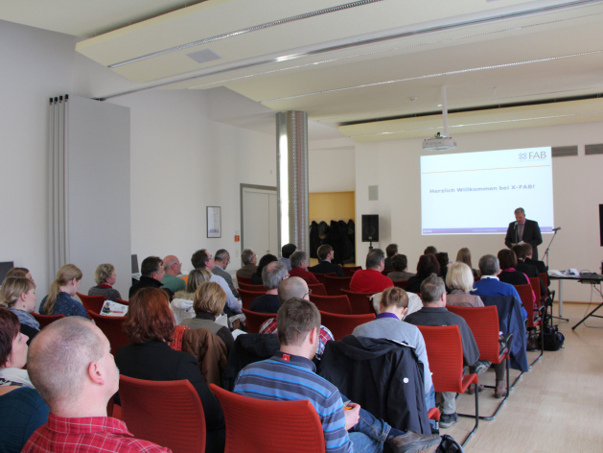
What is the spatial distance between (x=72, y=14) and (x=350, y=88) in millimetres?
3676

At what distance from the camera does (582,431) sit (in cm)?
326

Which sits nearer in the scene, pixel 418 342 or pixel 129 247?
pixel 418 342

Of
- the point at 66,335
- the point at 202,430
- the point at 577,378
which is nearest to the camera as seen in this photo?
the point at 66,335

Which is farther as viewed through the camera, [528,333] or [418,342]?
[528,333]

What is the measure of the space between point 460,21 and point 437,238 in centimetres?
625

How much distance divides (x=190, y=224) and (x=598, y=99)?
6.82m

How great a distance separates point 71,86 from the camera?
6451mm

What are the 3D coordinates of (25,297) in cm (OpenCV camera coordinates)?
(-177, 45, 309)

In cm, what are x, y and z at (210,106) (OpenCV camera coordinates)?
(-169, -223, 899)

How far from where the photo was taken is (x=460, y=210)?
9702 millimetres

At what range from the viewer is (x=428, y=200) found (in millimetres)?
10004

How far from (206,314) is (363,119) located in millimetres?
7312

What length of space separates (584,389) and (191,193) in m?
6.48

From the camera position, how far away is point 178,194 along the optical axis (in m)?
8.27

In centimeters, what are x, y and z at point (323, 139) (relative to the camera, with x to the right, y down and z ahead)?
(55, -219, 1229)

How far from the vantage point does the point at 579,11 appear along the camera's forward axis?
4.25m

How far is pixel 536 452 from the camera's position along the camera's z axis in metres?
2.96

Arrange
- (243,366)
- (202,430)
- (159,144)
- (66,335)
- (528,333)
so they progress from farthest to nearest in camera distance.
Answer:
1. (159,144)
2. (528,333)
3. (243,366)
4. (202,430)
5. (66,335)

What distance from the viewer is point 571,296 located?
8.88 m

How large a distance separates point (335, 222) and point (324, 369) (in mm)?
10978

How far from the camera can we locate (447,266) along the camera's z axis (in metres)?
5.56
